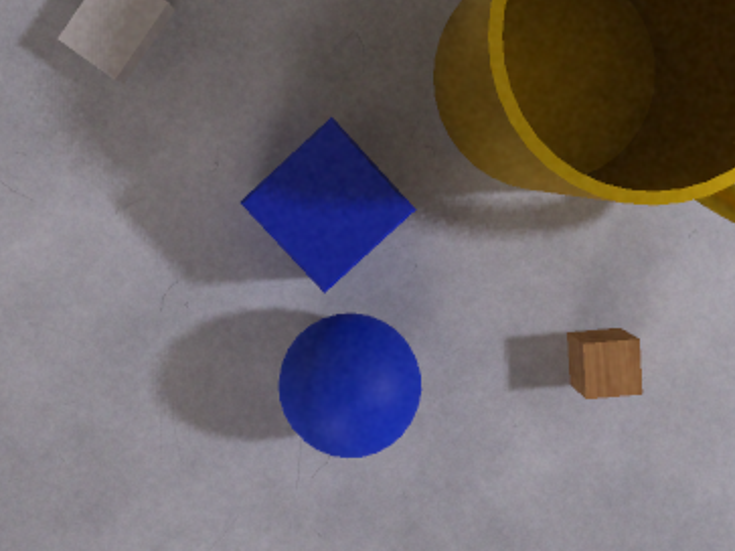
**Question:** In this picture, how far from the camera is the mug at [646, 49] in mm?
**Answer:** 265 mm

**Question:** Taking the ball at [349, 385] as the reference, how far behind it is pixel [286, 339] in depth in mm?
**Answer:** 40 mm

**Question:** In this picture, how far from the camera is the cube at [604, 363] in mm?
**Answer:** 264 mm

